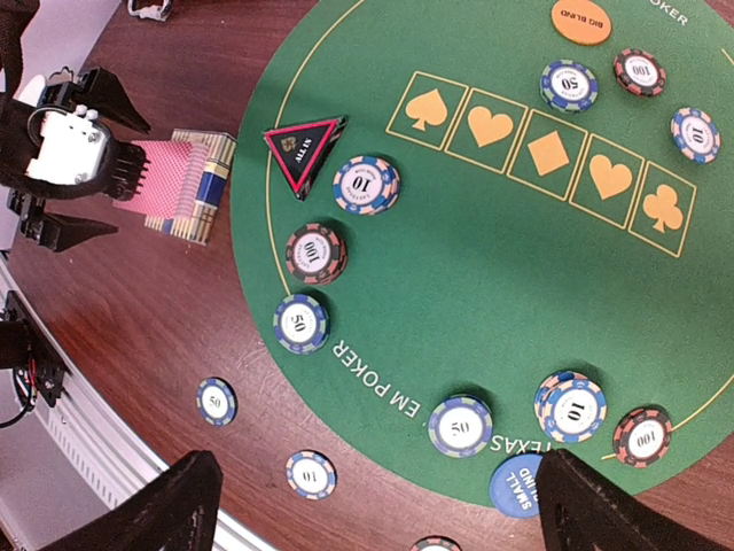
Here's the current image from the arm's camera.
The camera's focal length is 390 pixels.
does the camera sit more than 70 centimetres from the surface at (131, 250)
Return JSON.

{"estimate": false}

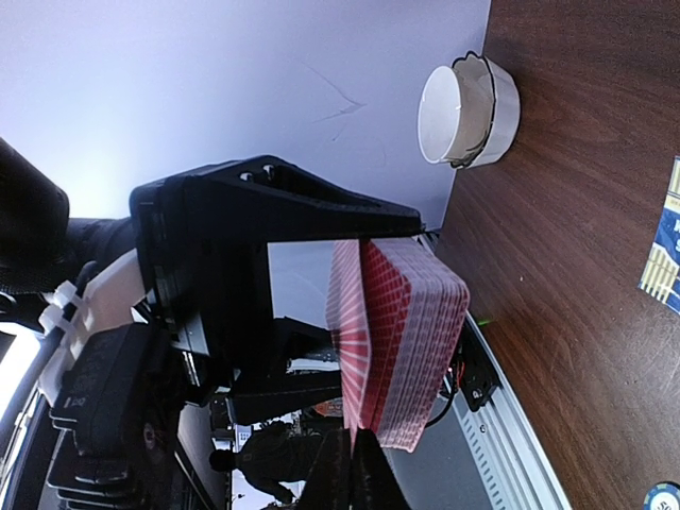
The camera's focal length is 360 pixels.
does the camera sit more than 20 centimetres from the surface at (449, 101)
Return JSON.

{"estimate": true}

